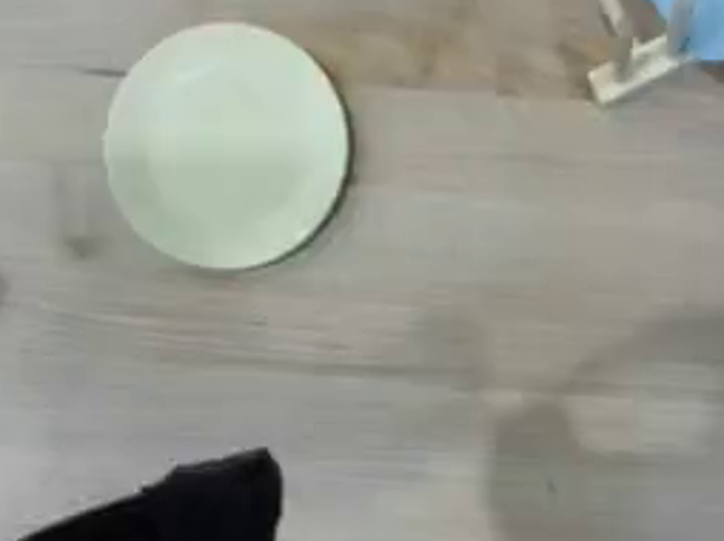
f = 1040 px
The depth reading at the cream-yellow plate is 49.2cm.
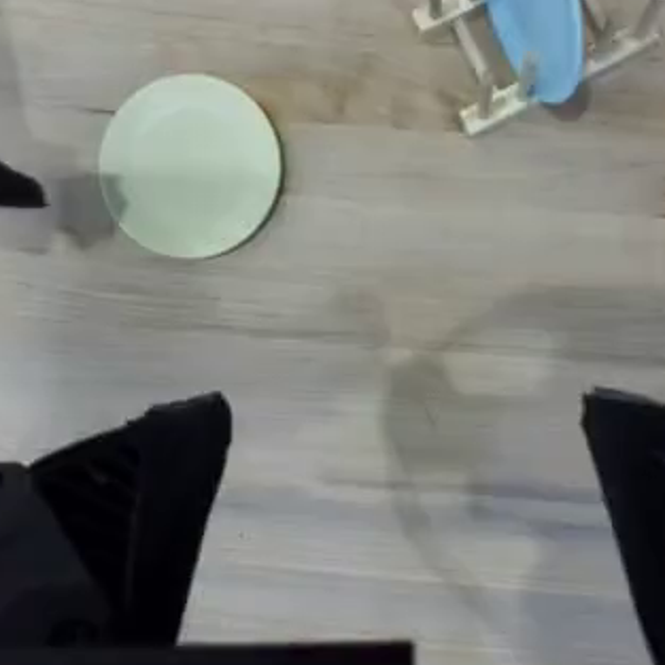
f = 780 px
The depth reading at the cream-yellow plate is 49.2cm.
